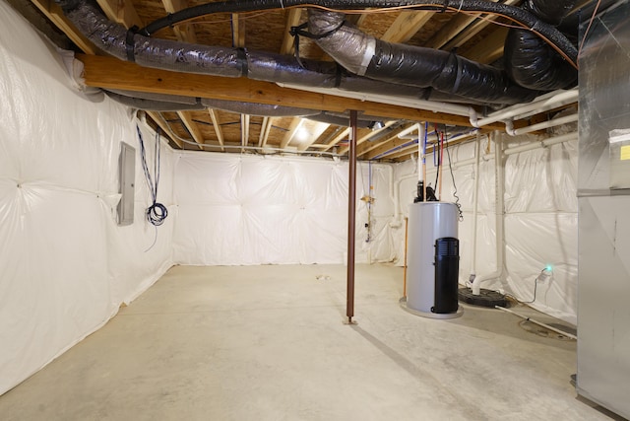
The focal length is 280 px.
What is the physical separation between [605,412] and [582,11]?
7.30 ft

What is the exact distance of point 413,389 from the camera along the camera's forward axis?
1662mm

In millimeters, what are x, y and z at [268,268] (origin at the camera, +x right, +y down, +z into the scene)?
(-848, 1053, 5035)

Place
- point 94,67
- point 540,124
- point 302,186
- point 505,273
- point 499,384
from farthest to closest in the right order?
1. point 302,186
2. point 505,273
3. point 540,124
4. point 94,67
5. point 499,384

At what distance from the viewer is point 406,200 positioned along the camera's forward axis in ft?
18.5

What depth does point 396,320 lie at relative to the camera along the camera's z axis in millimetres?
2717

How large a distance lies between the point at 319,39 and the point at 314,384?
2.04 meters

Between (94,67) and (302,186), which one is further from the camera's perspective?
(302,186)

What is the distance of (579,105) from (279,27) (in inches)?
77.8

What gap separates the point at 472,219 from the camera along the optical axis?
407 cm

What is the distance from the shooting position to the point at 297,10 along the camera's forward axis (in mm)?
1671

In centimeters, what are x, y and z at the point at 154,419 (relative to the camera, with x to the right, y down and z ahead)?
(-81, 105, 139)

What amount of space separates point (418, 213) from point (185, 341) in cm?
247

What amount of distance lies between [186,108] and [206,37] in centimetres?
79

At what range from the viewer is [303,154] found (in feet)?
18.7

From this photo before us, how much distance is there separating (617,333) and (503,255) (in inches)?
90.9

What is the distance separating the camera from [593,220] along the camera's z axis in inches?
60.5

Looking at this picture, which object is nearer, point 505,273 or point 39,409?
point 39,409

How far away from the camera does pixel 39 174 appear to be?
1777mm

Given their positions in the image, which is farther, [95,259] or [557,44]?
[95,259]

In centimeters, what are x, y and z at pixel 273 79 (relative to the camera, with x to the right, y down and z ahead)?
(-30, -95, 202)

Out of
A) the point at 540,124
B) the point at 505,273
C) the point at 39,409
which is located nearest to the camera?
the point at 39,409

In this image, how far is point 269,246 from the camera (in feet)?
17.8
